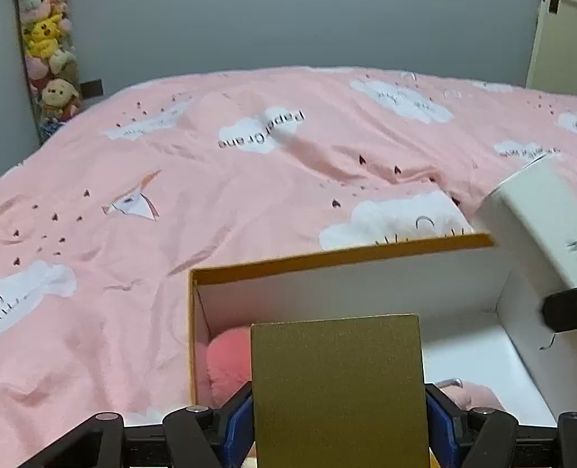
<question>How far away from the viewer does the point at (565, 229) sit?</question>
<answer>It's 15.3 cm away.</answer>
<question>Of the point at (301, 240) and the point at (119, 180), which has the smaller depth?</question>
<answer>Going with the point at (301, 240).</answer>
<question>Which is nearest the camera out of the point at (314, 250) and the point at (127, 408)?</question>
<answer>the point at (127, 408)</answer>
